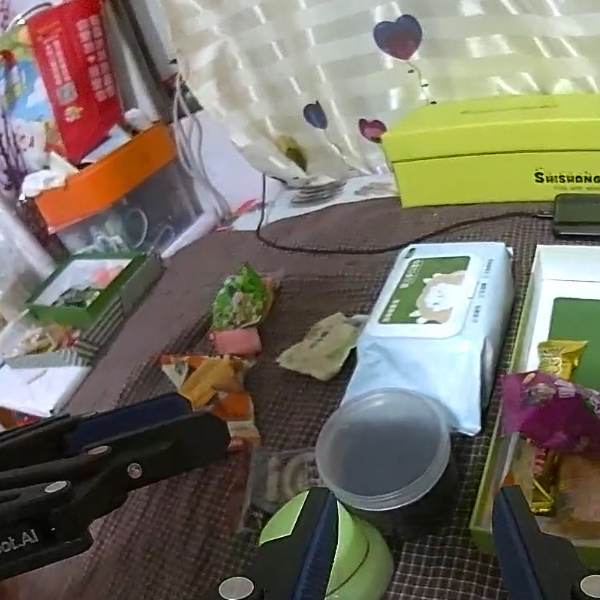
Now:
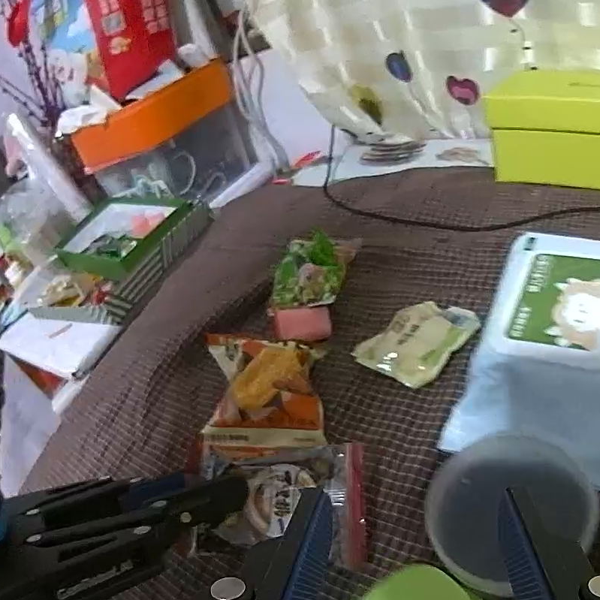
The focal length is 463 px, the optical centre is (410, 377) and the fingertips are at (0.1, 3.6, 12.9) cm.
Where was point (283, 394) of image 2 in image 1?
[220, 394]
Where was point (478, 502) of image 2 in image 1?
[359, 448]
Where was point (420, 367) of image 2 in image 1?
[328, 363]
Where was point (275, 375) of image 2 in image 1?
[213, 380]
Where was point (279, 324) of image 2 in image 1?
[218, 343]
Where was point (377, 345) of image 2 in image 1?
[295, 351]
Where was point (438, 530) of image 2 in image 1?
[329, 470]
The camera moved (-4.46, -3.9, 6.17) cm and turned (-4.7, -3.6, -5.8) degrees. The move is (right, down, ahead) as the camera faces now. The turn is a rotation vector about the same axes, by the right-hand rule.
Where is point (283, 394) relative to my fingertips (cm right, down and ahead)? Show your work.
Same point in image 1: (220, 394)
Lens distortion: small
Without the rotation = (220, 394) rotated by (4.7, 3.6, 5.8) degrees = (254, 339)
Parallax in y = 339 − 394 = -55 px
Pixels from centre = 339 − 377 = -38 px
Depth = (focal length × move down − pixels from centre × move ahead) ÷ parallax = (463 × (-3.9) − (-38) × 6.17) ÷ (-55) = (-1805.7 − (-234.46)) ÷ (-55) = -1571.24 ÷ (-55) = 28.6 cm
Right of the camera ≈ -8.1 cm
Down from the camera ≈ 1.1 cm
From the fingertips = (right, down, depth) − fingertips = (-8.1, 1.1, 28.6) − (0.1, 3.6, 12.9) = (-8.2, -2.5, 15.7) cm
If I closed now, would that point be between the fingertips? no
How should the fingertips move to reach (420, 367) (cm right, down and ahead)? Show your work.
Same point in image 1: (328, 363)
Lens distortion: small
Without the rotation = (328, 363) rotated by (4.7, 3.6, 5.8) degrees = (361, 318)
Parallax in x = 361 − 420 = -59 px
Pixels from centre = 361 − 410 = -49 px
Depth = (focal length × move right − pixels from centre × move ahead) ÷ parallax = (463 × (-4.46) − (-49) × 6.17) ÷ (-59) = (-2064.98 − (-302.33)) ÷ (-59) = -1762.65 ÷ (-59) = 29.9 cm
Right of the camera = (x − centre x) × depth ÷ focal length = (420 − 410) × 29.9 ÷ 463 = 0.6 cm
Down from the camera = (y − centre y) × depth ÷ focal length = (367 − 377) × 29.9 ÷ 463 = -0.6 cm
From the fingertips = (right, down, depth) − fingertips = (0.6, -0.6, 29.9) − (0.1, 3.6, 12.9) = (0.5, -4.2, 17.0) cm
If I closed now, would that point be between the fingertips? no
